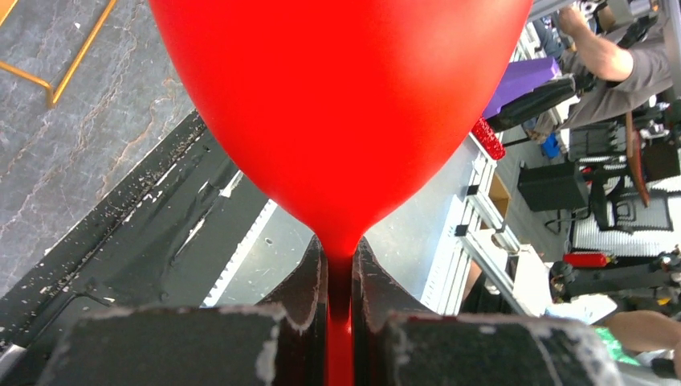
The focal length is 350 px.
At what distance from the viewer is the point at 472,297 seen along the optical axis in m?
1.01

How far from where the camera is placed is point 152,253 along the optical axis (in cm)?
35.0

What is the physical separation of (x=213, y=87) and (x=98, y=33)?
1.223ft

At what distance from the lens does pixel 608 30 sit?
1268 millimetres

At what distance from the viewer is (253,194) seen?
0.43 metres

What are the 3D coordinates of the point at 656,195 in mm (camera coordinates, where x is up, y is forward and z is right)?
(-4, 3246, 2924)

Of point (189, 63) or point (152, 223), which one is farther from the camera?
point (152, 223)

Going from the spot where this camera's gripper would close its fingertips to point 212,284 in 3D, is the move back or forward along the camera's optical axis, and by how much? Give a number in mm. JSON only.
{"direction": "forward", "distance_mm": 236}

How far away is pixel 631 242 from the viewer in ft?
10.73

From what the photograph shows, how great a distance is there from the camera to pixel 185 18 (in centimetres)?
6.8

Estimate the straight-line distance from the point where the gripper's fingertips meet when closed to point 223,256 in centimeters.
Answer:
28.9

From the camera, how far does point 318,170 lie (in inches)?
3.23

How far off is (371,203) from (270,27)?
4.7 cm

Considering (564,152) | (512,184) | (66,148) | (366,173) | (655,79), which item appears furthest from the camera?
(564,152)

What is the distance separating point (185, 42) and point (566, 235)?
4520 millimetres

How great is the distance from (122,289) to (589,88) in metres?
1.54

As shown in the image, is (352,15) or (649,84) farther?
(649,84)

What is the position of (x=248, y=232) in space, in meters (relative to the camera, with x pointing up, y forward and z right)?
(-0.046, 0.423, -0.119)

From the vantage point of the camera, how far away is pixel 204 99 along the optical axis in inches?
3.08

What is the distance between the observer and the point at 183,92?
0.39 m

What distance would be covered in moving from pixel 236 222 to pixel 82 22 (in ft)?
0.82

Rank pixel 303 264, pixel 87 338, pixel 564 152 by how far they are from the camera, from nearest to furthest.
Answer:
pixel 87 338, pixel 303 264, pixel 564 152

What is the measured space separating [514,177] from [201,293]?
10.157 feet

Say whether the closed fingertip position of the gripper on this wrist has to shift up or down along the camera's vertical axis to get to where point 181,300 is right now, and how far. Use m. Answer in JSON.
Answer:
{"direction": "down", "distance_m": 0.092}

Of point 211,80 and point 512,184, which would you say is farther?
point 512,184

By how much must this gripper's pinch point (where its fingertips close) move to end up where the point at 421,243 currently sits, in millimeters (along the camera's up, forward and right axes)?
(-74, 508, 143)

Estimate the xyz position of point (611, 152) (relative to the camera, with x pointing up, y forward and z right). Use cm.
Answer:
(45.5, 371.6, 286.2)
